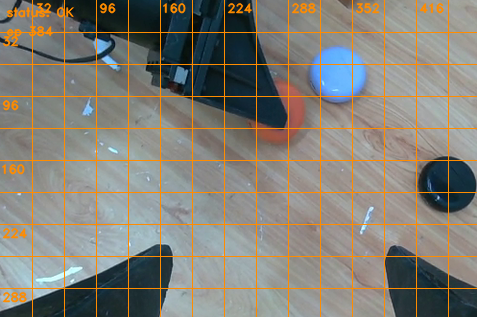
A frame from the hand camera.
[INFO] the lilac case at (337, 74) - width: 49 mm
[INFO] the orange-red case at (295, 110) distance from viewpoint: 301 mm
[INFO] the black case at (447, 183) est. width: 48 mm
